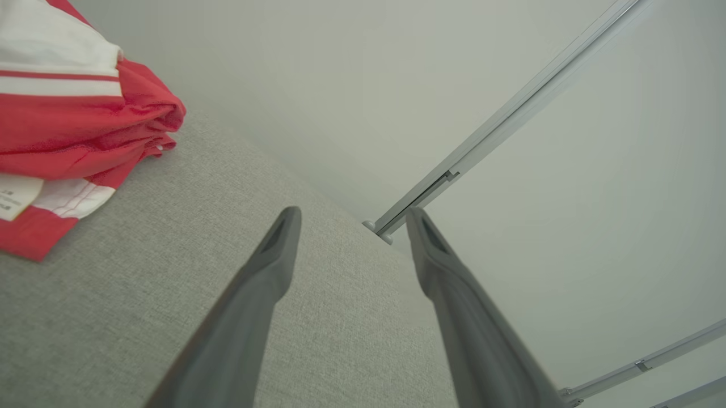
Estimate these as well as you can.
**In terms of distance to the camera, which is greater: the garment located at (74, 113) or the surface at (277, 184)?
Options: the garment located at (74, 113) | the surface at (277, 184)**
the surface at (277, 184)

**Is the surface at (317, 106) or is the surface at (371, 204) the farther one from the camera?
Options: the surface at (317, 106) | the surface at (371, 204)**
the surface at (371, 204)

**From where this photo was taken, how far away is the surface at (374, 294)?
Options: 96 millimeters | 146 millimeters | 341 millimeters | 223 millimeters**
341 millimeters

**Need depth of the surface at (589, 238) from the camera.
Options: 1127 millimeters | 771 millimeters**
771 millimeters

**Tell me the distance from the camera to the surface at (469, 50).
Options: 583 millimeters | 125 millimeters | 209 millimeters | 349 millimeters**
583 millimeters

**Judging from the image, how far is the garment located at (74, 113) from the surface at (589, 238)?
Options: 1669 millimeters | 647 millimeters | 1039 millimeters | 2681 millimeters**
1039 millimeters

**What's the distance from my viewpoint to the surface at (296, 33)?
Options: 586 millimeters | 874 millimeters**
586 millimeters

